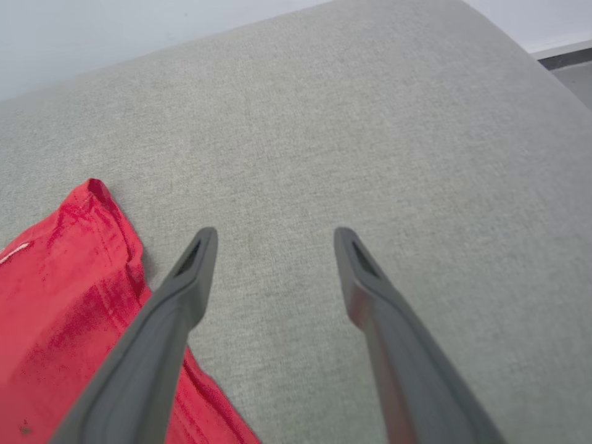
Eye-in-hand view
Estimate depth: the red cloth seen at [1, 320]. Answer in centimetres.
Roughly 18.0cm.

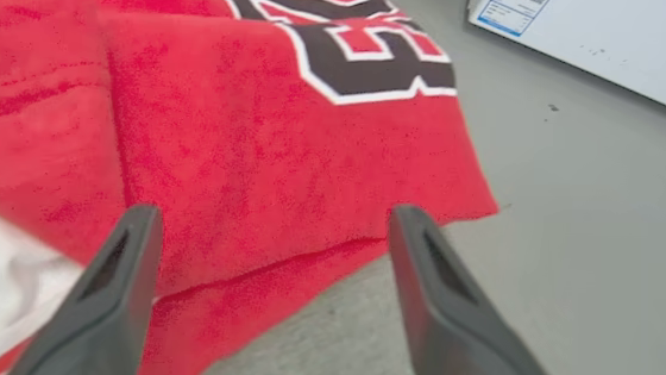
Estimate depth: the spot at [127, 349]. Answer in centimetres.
Roughly 8.3cm.

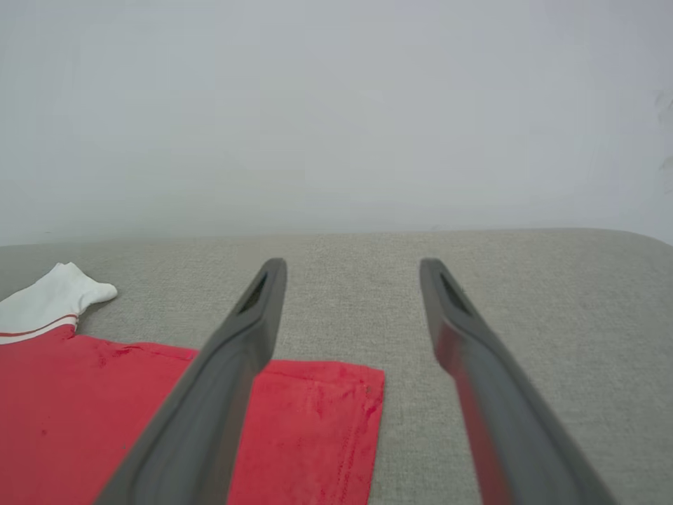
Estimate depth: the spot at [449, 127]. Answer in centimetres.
Roughly 49.2cm.

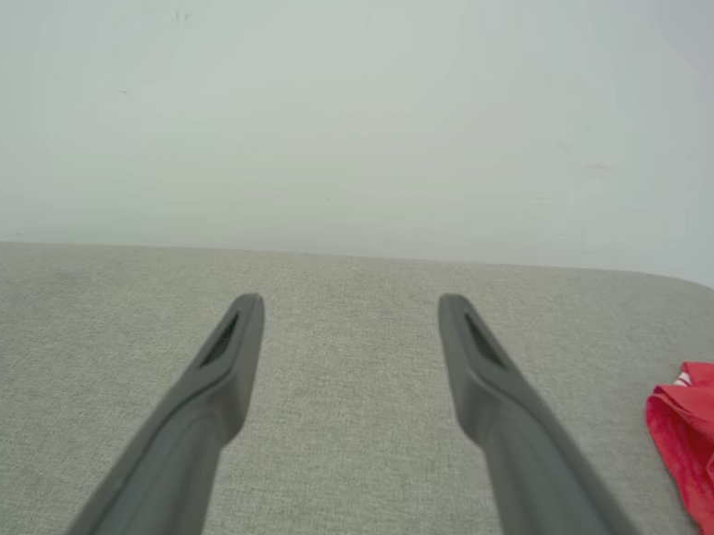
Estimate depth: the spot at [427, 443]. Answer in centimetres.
Roughly 28.0cm.

